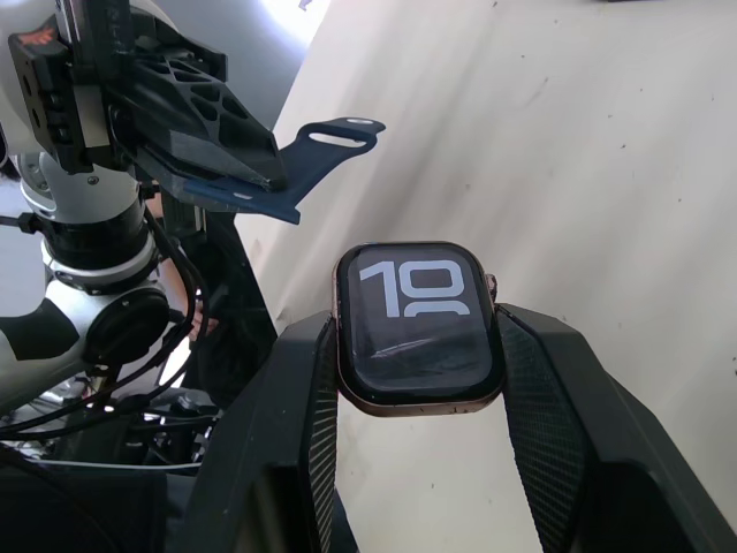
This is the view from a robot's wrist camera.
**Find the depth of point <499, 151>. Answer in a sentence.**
The camera is 22.3cm from point <499, 151>.

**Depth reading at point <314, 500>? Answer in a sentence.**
I'd estimate 6.2cm.

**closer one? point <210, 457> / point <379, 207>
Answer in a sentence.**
Pretty sure it's point <210, 457>.

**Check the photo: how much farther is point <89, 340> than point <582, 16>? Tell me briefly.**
Roughly 9.3cm farther from the camera.

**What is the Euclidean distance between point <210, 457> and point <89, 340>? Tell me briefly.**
28.9cm or so.

